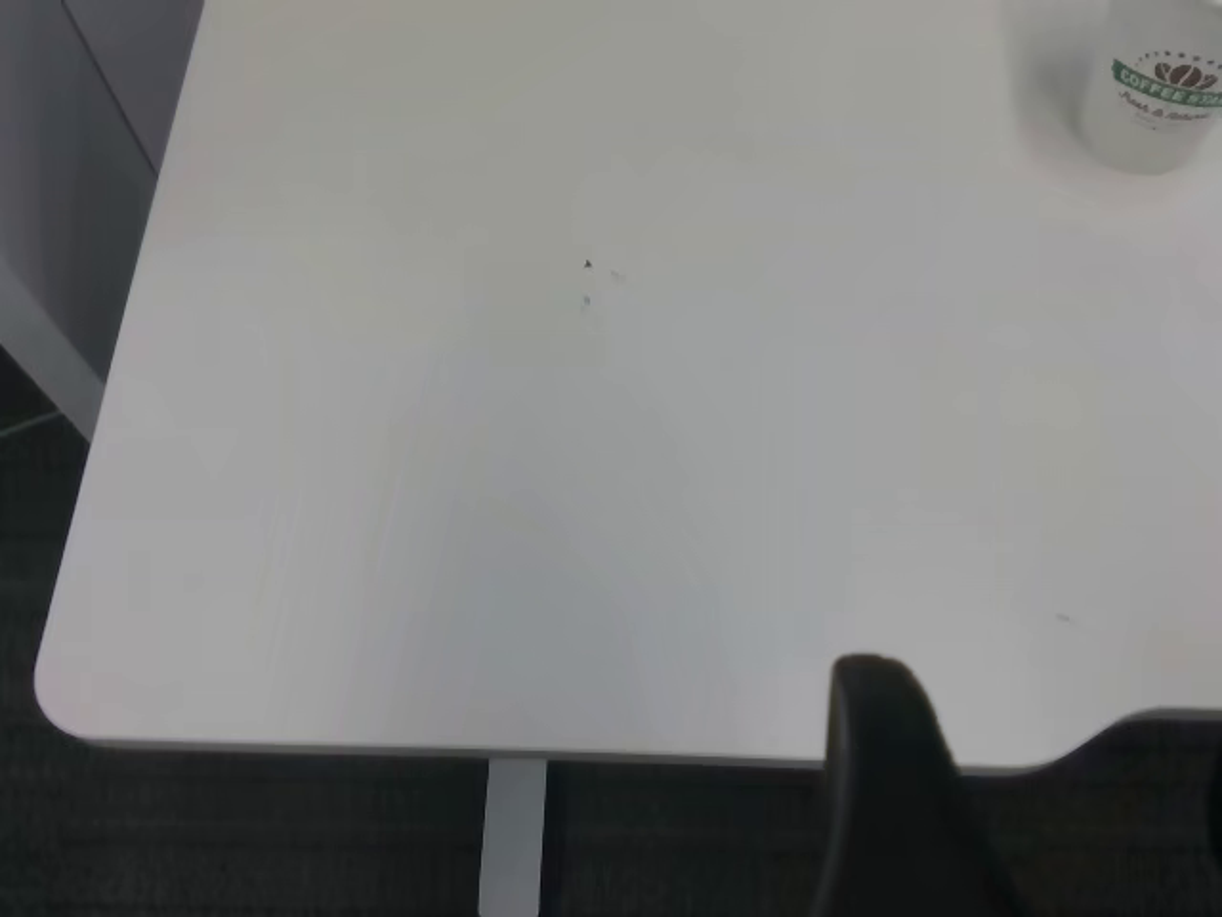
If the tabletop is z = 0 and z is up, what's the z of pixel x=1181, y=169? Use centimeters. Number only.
0.0

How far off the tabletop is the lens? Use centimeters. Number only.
48.1

